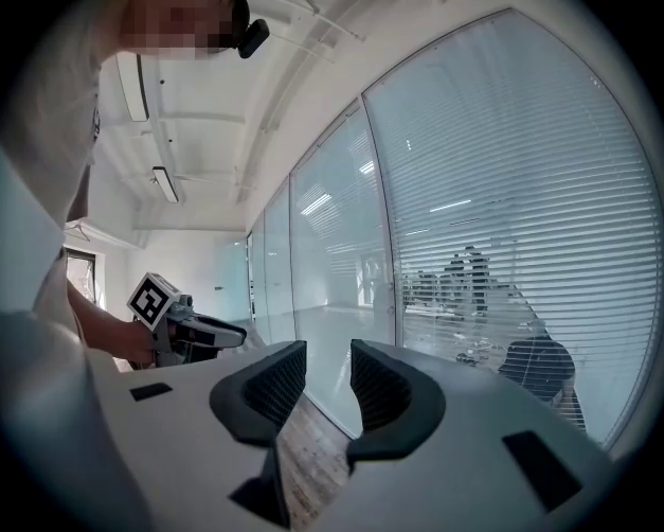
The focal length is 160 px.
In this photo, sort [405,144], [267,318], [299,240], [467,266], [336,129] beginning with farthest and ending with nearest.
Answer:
[267,318] > [299,240] > [336,129] > [405,144] > [467,266]

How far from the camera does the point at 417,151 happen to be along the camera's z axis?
0.564 m

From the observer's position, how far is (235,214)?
402.0cm

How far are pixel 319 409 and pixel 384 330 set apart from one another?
4.048 ft

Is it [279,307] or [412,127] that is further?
[279,307]

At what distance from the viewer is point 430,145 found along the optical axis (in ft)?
1.688

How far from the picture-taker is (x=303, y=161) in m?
1.371

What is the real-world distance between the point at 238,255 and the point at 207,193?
1908 millimetres

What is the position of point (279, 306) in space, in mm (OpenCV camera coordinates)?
(-686, 533, 1981)

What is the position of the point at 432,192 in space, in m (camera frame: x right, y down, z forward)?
(0.408, -0.295, 0.547)

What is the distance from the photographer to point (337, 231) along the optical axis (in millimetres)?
1008

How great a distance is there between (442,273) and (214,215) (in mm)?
4983

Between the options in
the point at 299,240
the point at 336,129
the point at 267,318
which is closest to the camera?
the point at 336,129

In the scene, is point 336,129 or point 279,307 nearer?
point 336,129

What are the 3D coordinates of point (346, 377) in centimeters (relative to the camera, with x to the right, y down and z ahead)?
(10.3, 76.4, 96.3)

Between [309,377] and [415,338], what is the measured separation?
124.3 centimetres

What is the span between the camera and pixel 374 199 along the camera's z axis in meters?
0.759

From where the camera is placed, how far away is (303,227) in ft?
4.521

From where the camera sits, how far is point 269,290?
2.310 m

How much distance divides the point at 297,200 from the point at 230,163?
8.099 feet

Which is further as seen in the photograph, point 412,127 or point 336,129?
point 336,129

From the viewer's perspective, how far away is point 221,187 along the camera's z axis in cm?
324.6

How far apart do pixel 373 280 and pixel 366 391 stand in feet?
2.401
